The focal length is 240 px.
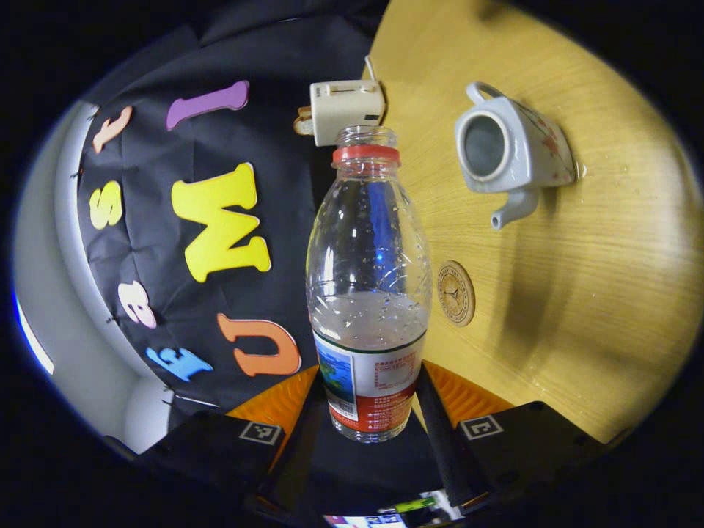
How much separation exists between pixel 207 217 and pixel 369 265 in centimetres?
68.6

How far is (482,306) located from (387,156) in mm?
226

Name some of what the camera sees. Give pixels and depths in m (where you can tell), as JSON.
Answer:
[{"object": "white teapot", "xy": [509, 147]}, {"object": "round coaster", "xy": [455, 293], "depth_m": 0.297}, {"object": "clear water bottle", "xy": [369, 293]}]

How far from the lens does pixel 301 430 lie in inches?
2.83

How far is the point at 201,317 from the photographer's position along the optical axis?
70.9 cm

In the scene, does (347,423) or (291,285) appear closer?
(347,423)

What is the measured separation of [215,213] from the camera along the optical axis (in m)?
0.591

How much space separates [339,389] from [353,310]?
0.179ft

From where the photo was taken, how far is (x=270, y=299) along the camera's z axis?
671 millimetres

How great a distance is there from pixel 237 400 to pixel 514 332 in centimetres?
109.7

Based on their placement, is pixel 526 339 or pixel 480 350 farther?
pixel 480 350

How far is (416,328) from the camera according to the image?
98 mm

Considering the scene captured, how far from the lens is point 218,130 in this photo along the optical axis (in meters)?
0.536

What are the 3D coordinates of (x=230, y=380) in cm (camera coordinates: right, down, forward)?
(-51.6, 53.5, 76.5)

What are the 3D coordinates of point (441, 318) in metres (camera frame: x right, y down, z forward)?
(0.147, 0.104, 0.360)

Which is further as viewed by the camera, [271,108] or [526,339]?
[271,108]

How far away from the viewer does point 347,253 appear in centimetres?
9.2

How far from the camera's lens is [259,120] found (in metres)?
0.541
